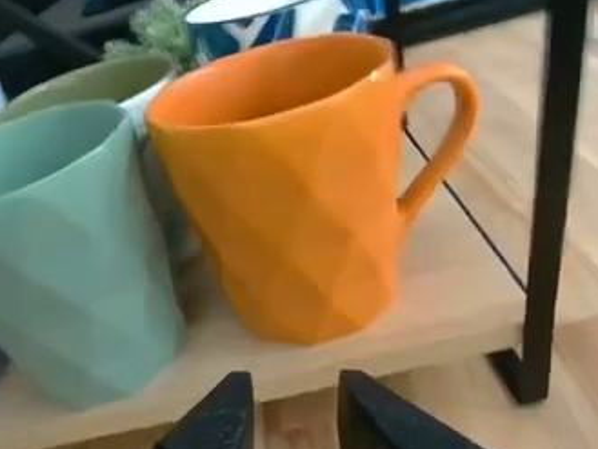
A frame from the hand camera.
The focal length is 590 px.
Does the orange mug measure less than 5.6 cm from side to side? Write 1 for yes and 0 for no.
0

Quick one: depth of the orange mug? A rough figure will do.
18 cm

What is the distance between the camera and the shelf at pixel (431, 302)? A rough figure will do.
24 cm

